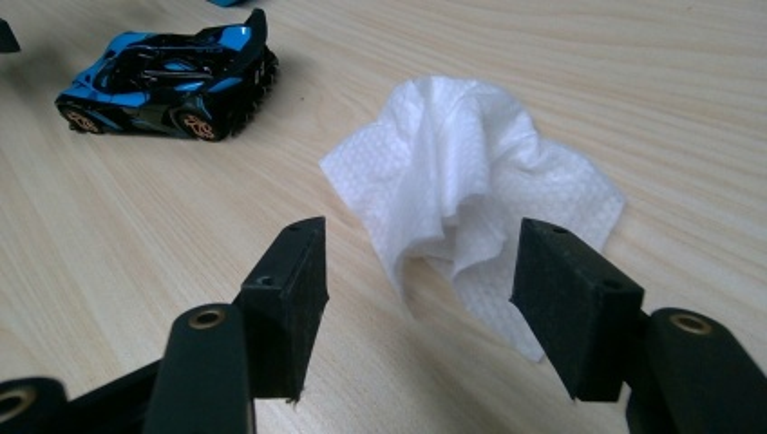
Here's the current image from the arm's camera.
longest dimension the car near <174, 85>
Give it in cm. 13.0cm
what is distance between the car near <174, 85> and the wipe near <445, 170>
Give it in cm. 15.5cm
